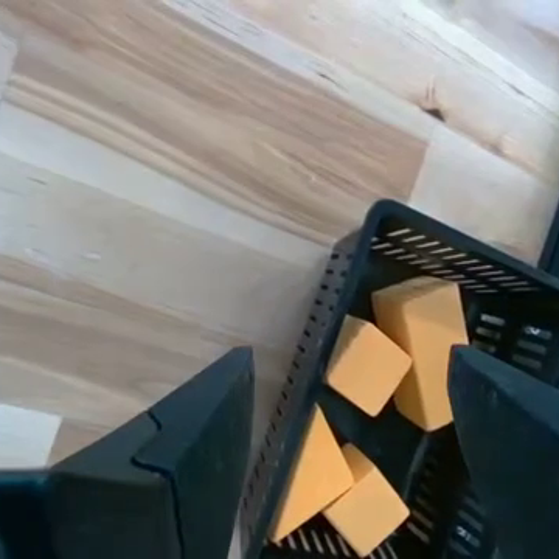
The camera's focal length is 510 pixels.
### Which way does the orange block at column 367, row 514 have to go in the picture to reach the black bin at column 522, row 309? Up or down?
Up.

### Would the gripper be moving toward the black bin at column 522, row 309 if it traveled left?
No.

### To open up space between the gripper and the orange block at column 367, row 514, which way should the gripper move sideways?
Left.

